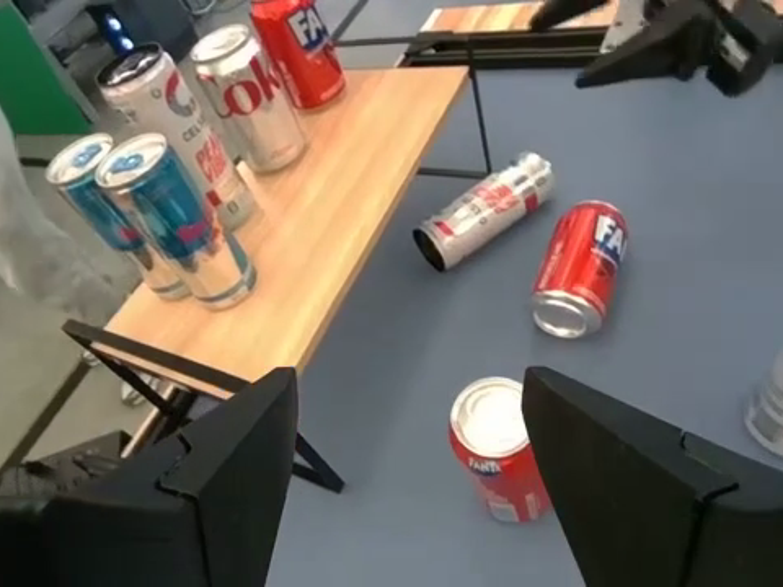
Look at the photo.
Question: In the OpenGL convention, where the camera looks down the negative z axis, which object has the more negative z value, the blue can at (144,178) or the red can at (589,238)?
Answer: the red can

Question: Suppose a depth sensor read the red can at (589,238) as exactly as far away as the blue can at (144,178), and the reading for the blue can at (144,178) was accurate. Was the reading for the red can at (589,238) too high or too low?
Answer: too low

Question: Which way would a fan aimed from the blue can at (144,178) at the red can at (589,238) push the air, left or right as seen by the camera?
Answer: right

Question: If the aim is to nudge the blue can at (144,178) so it ends up further from the red can at (589,238), should the gripper contact the blue can at (144,178) on its right or left side from the camera's perspective?
Answer: right

